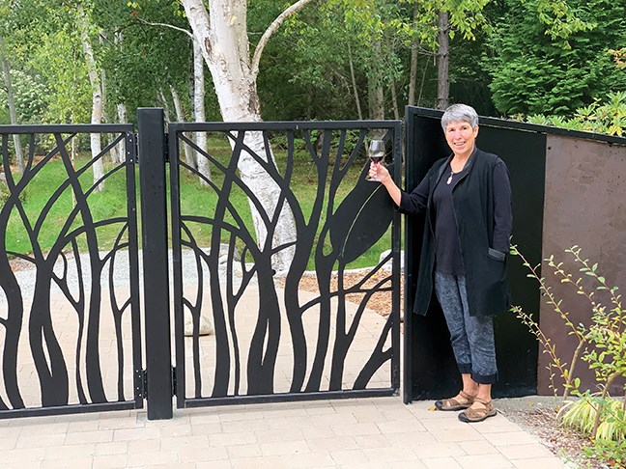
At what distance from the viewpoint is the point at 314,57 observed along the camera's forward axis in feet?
59.9

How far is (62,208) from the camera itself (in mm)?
17906

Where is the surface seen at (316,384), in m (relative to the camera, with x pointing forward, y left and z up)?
(4.45, -0.02, -0.94)

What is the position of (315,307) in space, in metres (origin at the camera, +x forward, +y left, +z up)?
(7.00, -0.02, -0.72)

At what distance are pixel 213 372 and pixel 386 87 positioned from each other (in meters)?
22.0

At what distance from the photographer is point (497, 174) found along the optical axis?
3.94 metres

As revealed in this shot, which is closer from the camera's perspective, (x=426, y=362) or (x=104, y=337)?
(x=426, y=362)

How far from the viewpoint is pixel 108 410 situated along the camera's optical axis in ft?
13.9

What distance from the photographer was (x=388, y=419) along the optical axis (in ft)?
14.0

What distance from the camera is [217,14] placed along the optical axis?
9.00m

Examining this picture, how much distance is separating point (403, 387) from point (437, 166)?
143 cm

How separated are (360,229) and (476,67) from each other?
2173 cm

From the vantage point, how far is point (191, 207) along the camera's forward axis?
54.4 feet

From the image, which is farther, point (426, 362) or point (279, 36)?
point (279, 36)

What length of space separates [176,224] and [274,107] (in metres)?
22.3

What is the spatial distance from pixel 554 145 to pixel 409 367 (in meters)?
1.64

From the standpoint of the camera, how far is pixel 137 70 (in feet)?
57.9

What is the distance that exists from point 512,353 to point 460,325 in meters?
0.56

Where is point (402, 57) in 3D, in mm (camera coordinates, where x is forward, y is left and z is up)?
(24859, -3124, 6197)

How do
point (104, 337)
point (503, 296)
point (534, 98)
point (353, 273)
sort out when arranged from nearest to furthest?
point (503, 296), point (104, 337), point (353, 273), point (534, 98)

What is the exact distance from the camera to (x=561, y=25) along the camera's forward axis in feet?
40.9

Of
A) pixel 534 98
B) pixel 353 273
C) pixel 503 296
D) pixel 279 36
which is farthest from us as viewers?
pixel 279 36

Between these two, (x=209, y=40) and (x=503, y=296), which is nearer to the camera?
(x=503, y=296)
